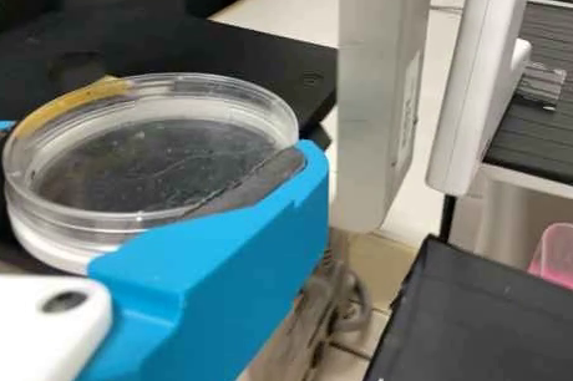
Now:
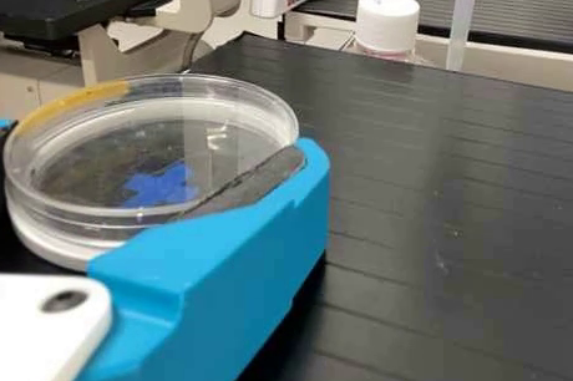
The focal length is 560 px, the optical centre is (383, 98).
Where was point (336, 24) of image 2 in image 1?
[538, 187]
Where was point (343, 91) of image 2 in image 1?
out of view
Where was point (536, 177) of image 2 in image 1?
out of view
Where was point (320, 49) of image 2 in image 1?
[558, 291]
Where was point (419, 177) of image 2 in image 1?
out of view
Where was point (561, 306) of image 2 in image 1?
out of view
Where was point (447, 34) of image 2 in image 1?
out of view
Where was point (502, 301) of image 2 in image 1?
out of view
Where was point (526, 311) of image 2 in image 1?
out of view
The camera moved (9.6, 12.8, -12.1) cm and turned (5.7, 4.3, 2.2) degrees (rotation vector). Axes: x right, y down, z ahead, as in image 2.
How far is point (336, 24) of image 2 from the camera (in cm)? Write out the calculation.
Same point in image 1: (538, 187)
Lens distortion: small
Corrected for the turn = (538, 187) rotated by (-5.7, -4.3, -2.2) degrees = (501, 238)
Parallax in y = 238 - 24 = 214 px
Pixels from centre = 238 - 98 = 140 px
Depth = (focal length × move down - pixels from centre × move ahead) / parallax = (560 × 12.8 - 140 × (-12.1)) / 214 = (7168 - (-1694)) / 214 = 8862 / 214 = 41.4 cm
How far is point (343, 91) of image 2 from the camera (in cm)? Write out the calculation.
Same point in image 1: out of view, so can't triangulate
Depth by eye ≈ 29.0 cm
